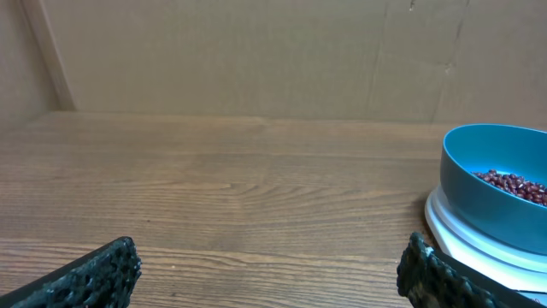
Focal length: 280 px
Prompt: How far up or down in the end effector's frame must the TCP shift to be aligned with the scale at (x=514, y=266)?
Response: 133 millimeters down

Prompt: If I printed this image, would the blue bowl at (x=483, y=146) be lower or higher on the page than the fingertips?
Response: Higher

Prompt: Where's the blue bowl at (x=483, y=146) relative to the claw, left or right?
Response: Right

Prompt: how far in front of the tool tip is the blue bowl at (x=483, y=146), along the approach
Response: 247 millimeters

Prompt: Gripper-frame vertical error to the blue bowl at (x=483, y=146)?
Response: 72 millimeters down

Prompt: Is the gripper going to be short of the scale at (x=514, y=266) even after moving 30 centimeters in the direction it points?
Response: No

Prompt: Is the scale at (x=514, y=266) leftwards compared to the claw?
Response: No

